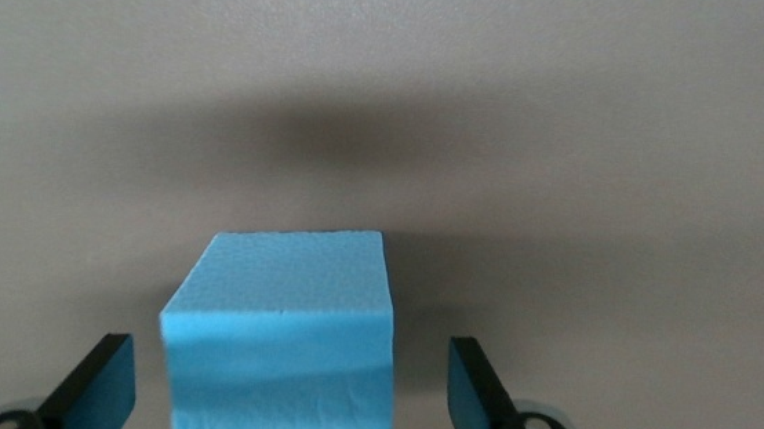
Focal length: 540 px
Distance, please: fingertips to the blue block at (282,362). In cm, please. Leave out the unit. 3.9
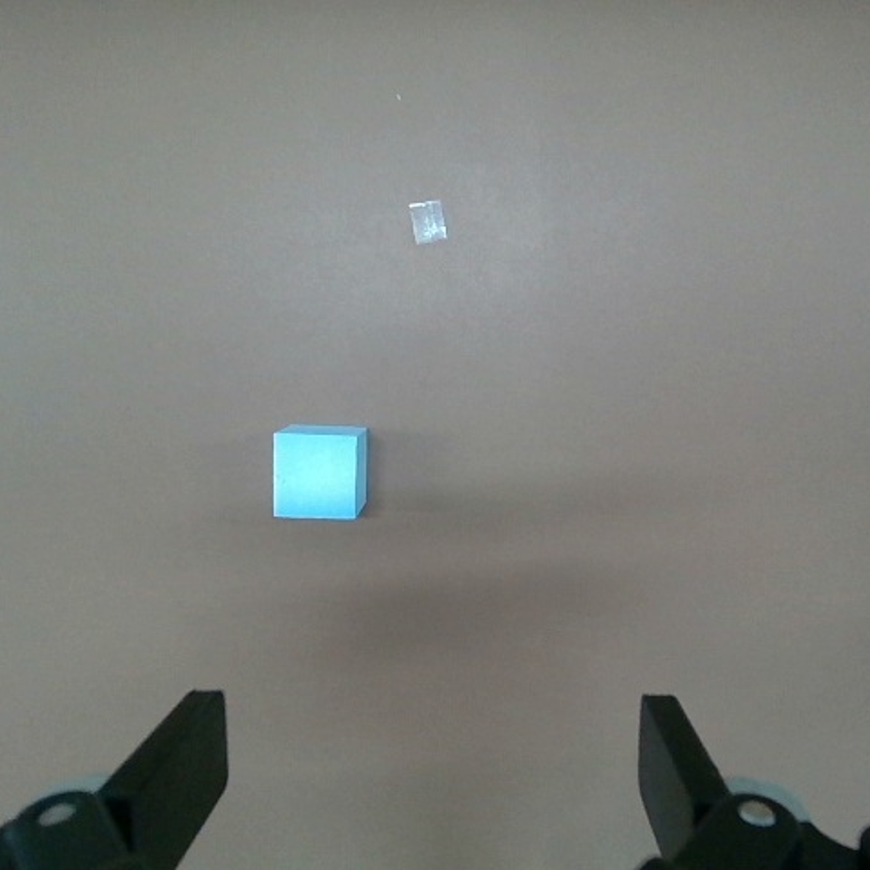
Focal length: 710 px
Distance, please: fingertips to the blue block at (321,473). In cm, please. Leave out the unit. 34.9
